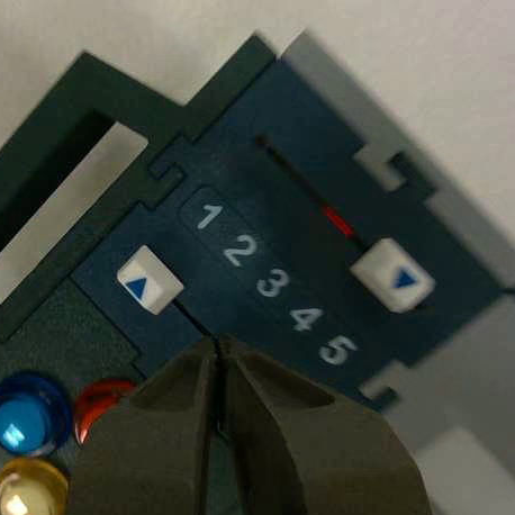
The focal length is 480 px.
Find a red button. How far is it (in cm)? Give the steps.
Position in the image: (107, 390)
Edge pixels: (74, 425), (118, 379)
Size in pixels = √((118 − 74)² + (425 − 379)²) = 64 px
Physical size ≈ 2.2 cm
Distance = focal length × physical size ÷ size in pixels = 480 × 2.2 ÷ 64 = 16.5 cm
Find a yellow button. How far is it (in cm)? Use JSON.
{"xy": [32, 482], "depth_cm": 17.4}
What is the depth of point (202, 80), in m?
0.230
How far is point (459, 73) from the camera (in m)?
0.211
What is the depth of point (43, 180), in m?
0.170
